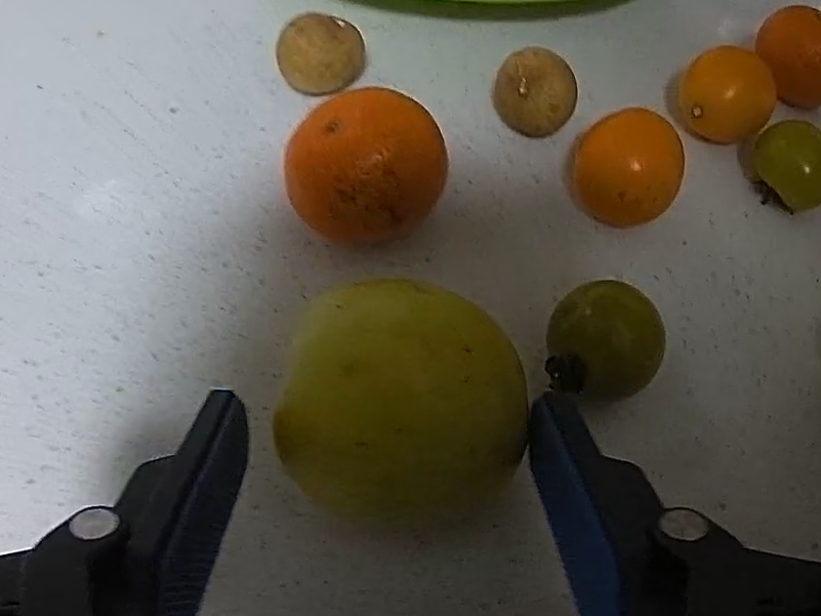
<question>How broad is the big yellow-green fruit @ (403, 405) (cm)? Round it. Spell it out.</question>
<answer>Four centimetres</answer>
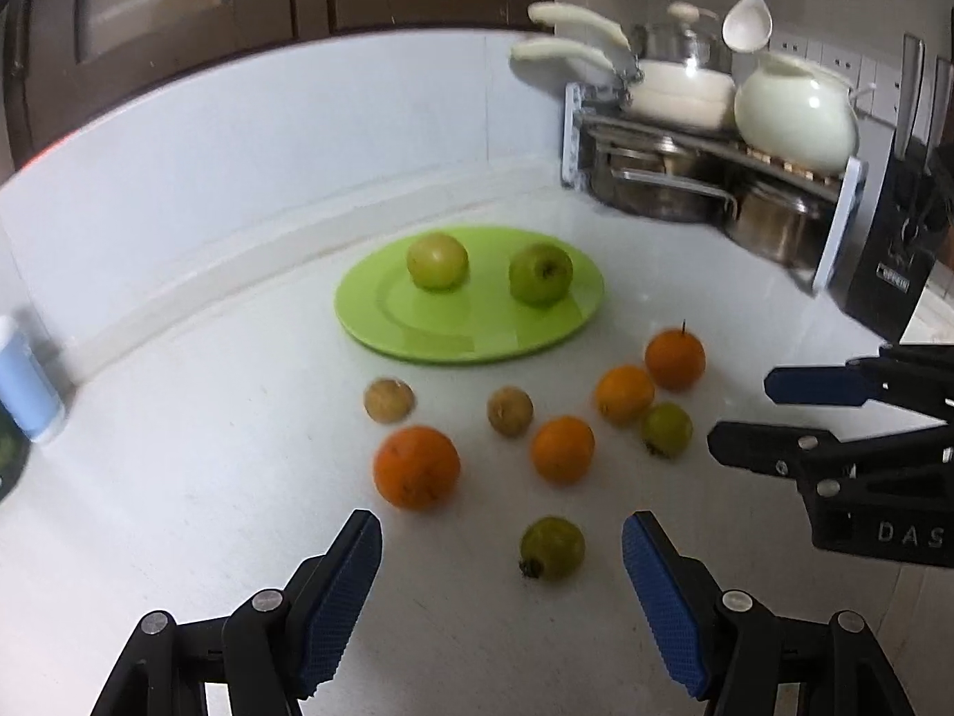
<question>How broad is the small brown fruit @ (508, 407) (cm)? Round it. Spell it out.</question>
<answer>Three centimetres</answer>
